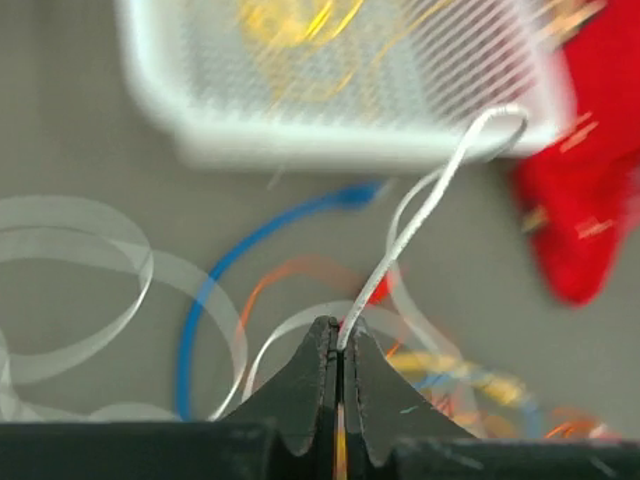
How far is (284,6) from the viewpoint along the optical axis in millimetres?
405

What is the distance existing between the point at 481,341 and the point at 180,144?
240 mm

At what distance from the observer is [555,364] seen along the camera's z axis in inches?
15.39

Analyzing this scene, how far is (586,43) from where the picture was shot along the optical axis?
1.296 feet

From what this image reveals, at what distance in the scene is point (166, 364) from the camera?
300 mm

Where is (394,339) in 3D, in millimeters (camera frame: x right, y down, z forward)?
(49, 65, 352)

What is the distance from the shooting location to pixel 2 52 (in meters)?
0.33

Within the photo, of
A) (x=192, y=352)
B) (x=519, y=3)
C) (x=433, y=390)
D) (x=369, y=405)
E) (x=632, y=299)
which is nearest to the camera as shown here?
(x=369, y=405)

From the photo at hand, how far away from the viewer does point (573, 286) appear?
0.41 meters

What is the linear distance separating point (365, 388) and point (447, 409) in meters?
0.28

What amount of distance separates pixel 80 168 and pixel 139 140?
3.9 centimetres

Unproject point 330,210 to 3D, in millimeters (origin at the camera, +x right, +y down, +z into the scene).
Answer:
(7, -20, 369)

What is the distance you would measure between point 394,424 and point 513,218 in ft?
1.24

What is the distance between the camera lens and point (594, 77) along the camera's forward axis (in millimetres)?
395

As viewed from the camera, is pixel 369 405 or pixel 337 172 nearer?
pixel 369 405

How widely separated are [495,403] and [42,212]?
306 millimetres

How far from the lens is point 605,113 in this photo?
1.322 feet

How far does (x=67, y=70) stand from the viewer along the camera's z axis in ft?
1.11

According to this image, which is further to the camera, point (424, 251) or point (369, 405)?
point (424, 251)

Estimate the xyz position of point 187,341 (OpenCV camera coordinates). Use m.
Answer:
(-0.074, 0.057, 0.307)

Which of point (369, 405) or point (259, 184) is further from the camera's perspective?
point (259, 184)

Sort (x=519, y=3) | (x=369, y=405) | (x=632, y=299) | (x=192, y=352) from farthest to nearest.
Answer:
1. (x=632, y=299)
2. (x=519, y=3)
3. (x=192, y=352)
4. (x=369, y=405)

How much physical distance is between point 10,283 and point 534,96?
33.2 cm
